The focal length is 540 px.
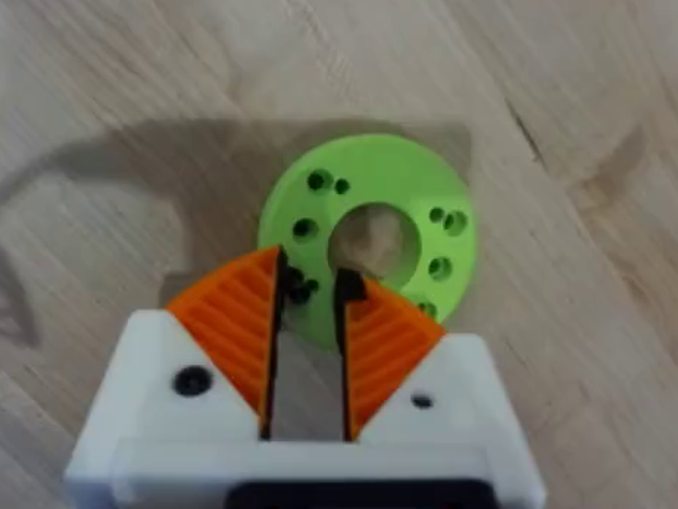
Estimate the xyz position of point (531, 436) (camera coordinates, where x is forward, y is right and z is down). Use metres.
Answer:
(0.267, 0.092, 0.087)

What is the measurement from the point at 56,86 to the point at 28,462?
5.85 inches

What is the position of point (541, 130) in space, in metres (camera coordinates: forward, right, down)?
(0.240, 0.088, -0.054)

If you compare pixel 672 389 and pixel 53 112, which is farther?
pixel 672 389

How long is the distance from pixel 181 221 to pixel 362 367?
9.6 cm

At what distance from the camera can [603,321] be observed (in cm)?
26.5

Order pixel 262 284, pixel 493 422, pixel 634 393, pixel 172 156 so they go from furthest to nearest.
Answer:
pixel 634 393 > pixel 172 156 > pixel 262 284 > pixel 493 422

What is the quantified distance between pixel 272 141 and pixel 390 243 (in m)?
0.064

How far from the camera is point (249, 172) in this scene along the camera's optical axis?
0.211 metres

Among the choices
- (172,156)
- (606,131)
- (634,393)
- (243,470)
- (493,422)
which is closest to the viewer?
(243,470)

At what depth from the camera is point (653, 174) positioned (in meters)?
0.258

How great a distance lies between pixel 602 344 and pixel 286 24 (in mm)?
206

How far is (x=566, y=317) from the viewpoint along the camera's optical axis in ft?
0.852

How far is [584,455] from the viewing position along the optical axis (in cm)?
27.6

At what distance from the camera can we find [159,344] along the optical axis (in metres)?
0.146

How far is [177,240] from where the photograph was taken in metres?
0.208

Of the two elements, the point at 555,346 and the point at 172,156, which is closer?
the point at 172,156

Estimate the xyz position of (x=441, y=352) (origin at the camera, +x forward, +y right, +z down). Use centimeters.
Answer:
(16.2, 3.0, 2.9)

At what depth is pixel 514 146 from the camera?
238 millimetres

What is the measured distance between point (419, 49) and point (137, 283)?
147mm

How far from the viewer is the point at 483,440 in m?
0.128

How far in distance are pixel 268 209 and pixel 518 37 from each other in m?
0.128

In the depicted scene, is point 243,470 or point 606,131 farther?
point 606,131
